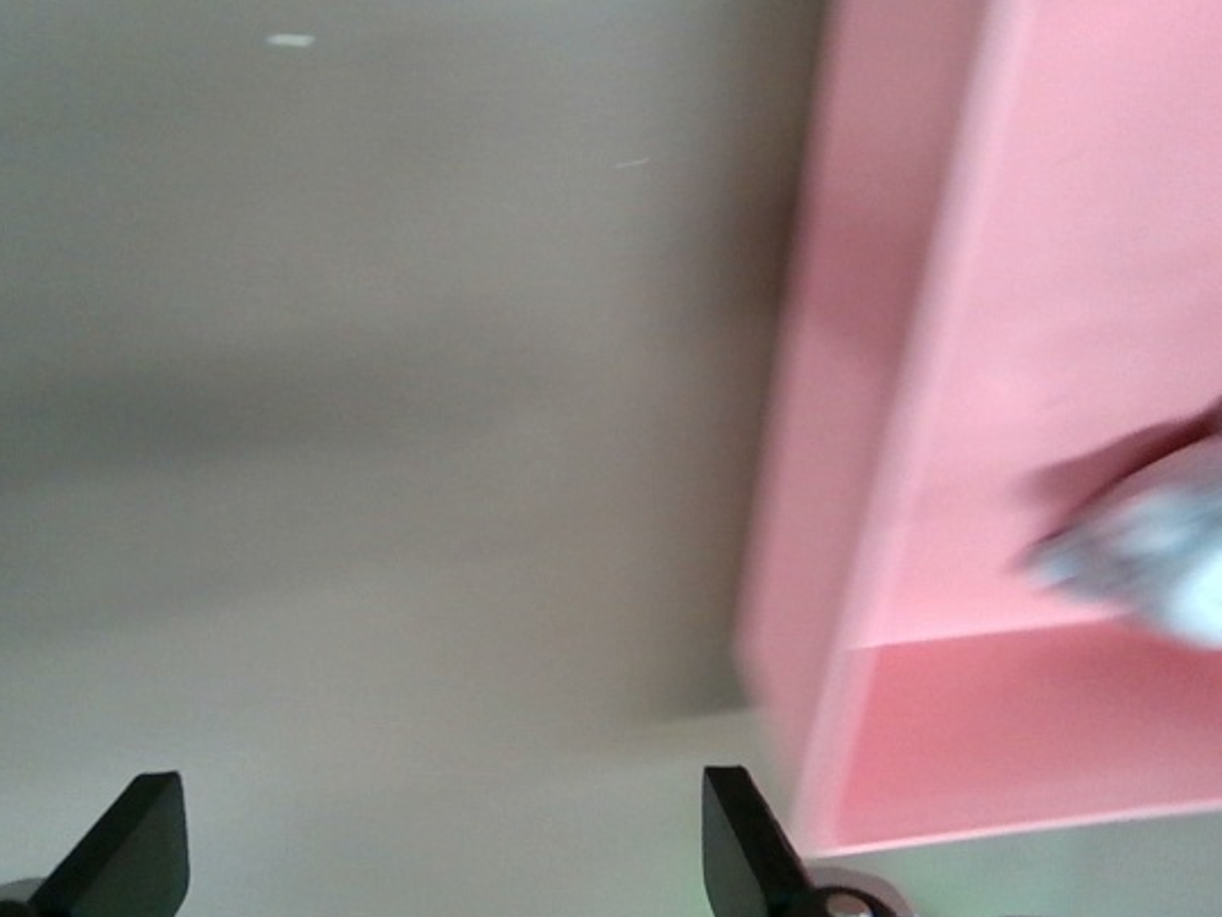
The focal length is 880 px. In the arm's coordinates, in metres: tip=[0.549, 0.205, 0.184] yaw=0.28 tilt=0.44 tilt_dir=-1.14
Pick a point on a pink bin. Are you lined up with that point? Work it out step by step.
Pink bin: pixel (1003, 318)
Going straight down, the gripper lands at: (430, 365)
Error right in the image ≈ 0.219 m
Error up in the image ≈ 0.009 m
Image right, in the arm's axes = (cos(yaw), sin(yaw)) = (cos(0.28), sin(0.28)) = (0.961, 0.276)
Image up, in the arm's axes = (-sin(yaw), cos(yaw)) = (-0.276, 0.961)
Move = error right * image right + error up * image up = 0.219 * (0.961, 0.276) + 0.009 * (-0.276, 0.961) = (0.208, 0.069) m
Target = tip + move = (0.549, 0.205) + (0.208, 0.069) = (0.757, 0.274) m
Distance to move = sqrt(0.208^2 + 0.069^2) = 0.219 m
Lined up (within 0.02 m)? 0.219 >= 0.02, so no
